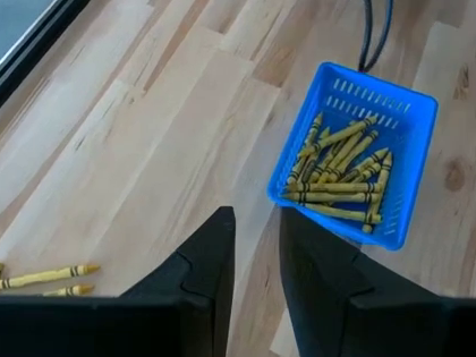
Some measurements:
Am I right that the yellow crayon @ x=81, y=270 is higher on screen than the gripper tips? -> No.
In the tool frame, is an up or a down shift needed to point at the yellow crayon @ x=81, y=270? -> Down.
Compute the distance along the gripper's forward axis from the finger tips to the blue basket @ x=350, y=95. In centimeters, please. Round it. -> 27 centimeters.
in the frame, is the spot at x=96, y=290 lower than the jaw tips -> Yes.
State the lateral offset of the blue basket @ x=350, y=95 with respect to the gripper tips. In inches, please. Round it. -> Right: 5 inches.
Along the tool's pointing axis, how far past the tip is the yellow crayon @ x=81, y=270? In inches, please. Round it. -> 7 inches.
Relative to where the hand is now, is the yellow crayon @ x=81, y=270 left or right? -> Left.
